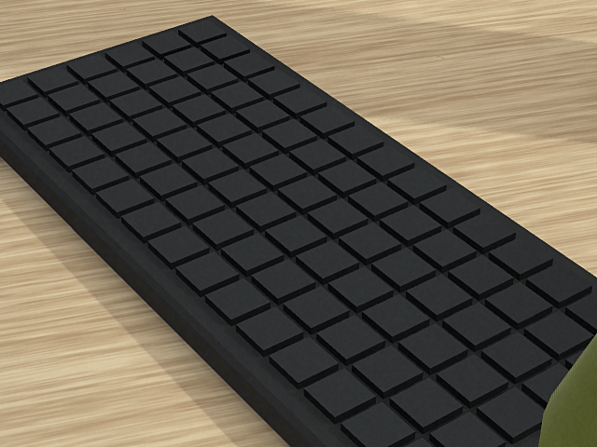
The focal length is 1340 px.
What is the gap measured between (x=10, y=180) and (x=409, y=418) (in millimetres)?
215

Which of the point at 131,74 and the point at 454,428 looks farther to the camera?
the point at 131,74

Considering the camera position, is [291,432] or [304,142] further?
[304,142]

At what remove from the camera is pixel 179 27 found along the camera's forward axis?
0.622 metres

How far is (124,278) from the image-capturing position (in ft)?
1.595

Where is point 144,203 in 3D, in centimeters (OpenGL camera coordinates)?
(-5.8, 0.7, -50.2)

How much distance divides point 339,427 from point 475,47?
0.917 feet

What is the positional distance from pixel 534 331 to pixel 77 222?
6.95 inches

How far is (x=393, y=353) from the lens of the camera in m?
0.432

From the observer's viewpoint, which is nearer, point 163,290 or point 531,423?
point 531,423

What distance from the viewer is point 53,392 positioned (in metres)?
0.442

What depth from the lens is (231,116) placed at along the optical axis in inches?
21.70

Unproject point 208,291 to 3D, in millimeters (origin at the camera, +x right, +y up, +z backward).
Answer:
(-31, -23, -461)

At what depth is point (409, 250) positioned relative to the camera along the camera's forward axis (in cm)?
47.7

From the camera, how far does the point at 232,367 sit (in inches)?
17.10

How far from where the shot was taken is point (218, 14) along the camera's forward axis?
2.175 feet

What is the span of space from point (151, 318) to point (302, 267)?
0.184ft
